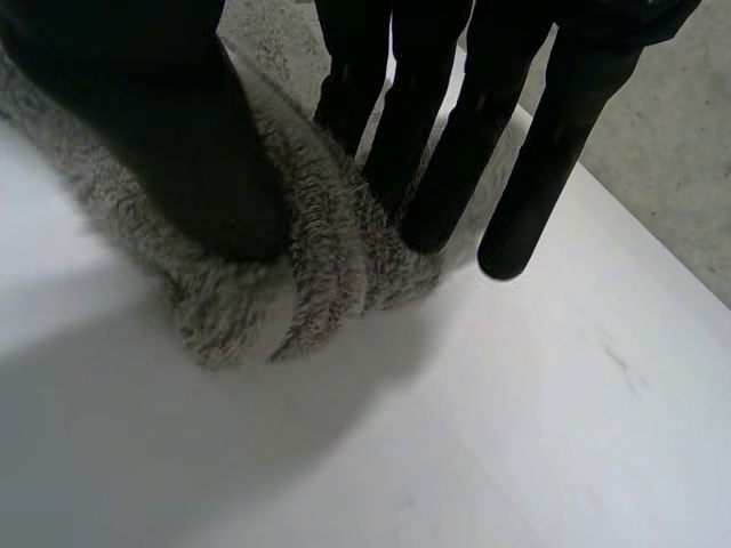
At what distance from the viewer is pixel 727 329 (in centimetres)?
50.6

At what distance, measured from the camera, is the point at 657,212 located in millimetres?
565

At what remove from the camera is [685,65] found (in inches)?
19.97

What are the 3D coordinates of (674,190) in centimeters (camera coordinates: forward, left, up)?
(54.8, -38.5, 9.9)

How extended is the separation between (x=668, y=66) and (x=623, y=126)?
0.075 meters

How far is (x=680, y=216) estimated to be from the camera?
553 mm

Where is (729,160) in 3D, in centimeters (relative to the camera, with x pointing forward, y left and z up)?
(51.1, -42.2, 12.6)

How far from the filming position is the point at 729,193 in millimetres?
520

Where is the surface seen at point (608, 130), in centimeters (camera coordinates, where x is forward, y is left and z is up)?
(56.9, -31.4, 17.8)

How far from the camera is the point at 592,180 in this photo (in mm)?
571

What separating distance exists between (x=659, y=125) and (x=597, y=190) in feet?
0.330

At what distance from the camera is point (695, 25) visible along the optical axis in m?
0.493

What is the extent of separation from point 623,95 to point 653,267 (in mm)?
218

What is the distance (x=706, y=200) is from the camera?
0.534 m

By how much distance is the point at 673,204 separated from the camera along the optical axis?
0.554 m
